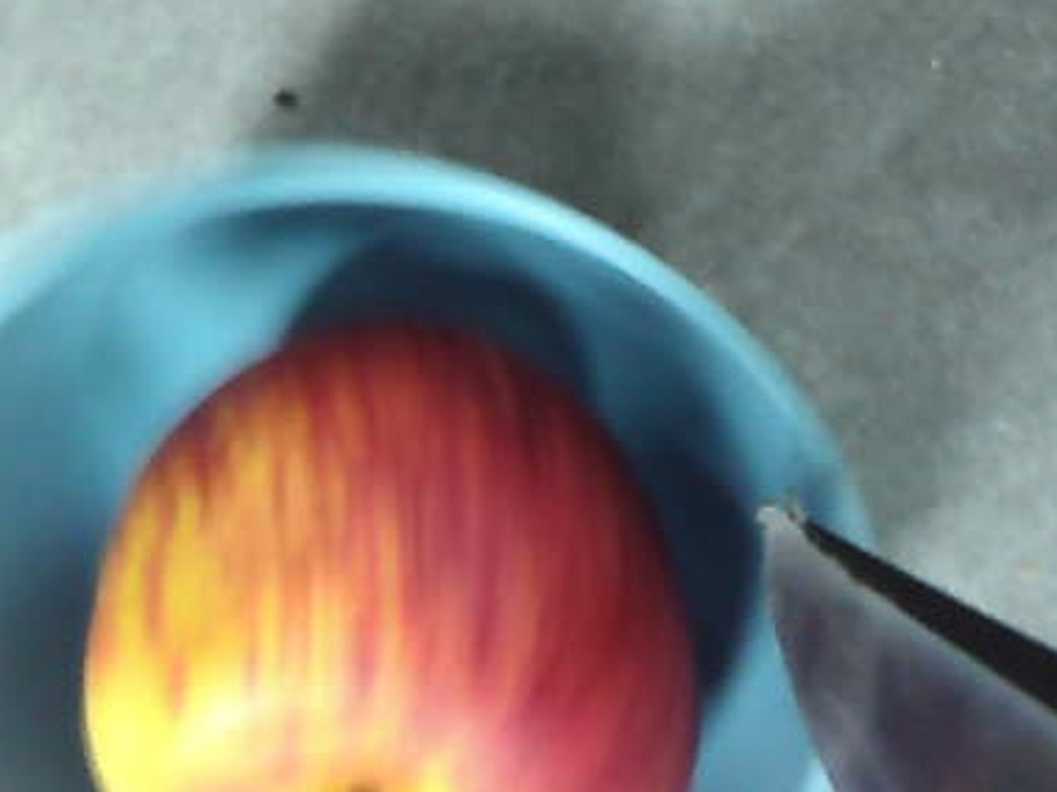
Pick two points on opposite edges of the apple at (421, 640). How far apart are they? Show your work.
Physical size ≈ 7.0 cm
Edges: (98, 590), (693, 683)
Size in the image = √((693 - 98)² + (683 - 590)²) = 602 px
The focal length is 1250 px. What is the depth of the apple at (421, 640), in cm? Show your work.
Depth = focal length × physical size / size in the image = 1250 × 7.0 / 602 = 14.5 cm
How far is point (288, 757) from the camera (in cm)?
13.2
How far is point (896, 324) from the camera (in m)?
0.184
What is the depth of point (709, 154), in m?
0.182
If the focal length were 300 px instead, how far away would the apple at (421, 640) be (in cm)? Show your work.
Depth = focal length × physical size / size in the image = 300 × 7.0 / 602 = 3.5 cm
